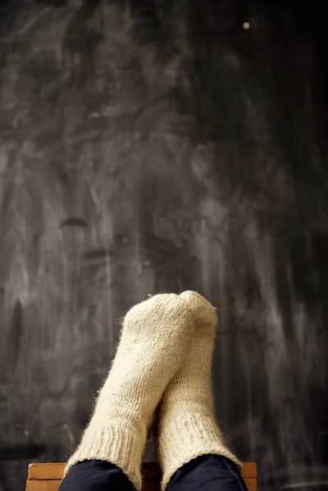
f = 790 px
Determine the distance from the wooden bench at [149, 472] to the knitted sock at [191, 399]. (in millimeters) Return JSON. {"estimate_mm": 131}
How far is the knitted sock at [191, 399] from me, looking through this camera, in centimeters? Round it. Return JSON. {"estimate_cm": 118}
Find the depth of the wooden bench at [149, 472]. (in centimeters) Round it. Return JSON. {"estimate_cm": 111}
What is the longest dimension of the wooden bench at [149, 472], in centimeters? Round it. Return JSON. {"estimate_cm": 31}
